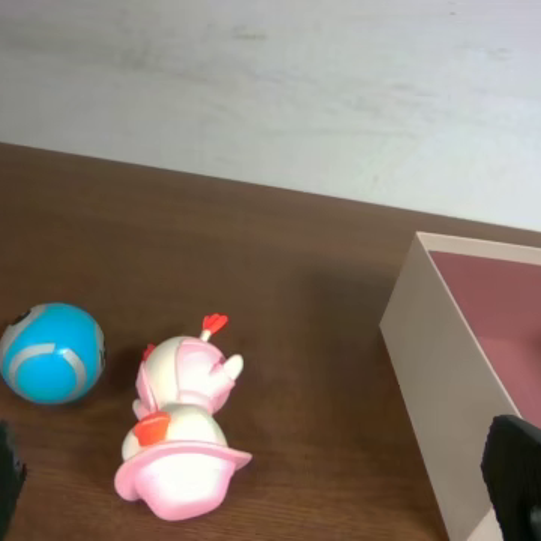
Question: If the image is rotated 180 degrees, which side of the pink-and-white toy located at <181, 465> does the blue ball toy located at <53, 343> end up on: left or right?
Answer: right

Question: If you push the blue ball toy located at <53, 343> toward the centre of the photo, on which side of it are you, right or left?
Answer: left

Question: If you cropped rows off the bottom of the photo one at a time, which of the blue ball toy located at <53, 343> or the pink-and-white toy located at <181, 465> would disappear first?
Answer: the pink-and-white toy

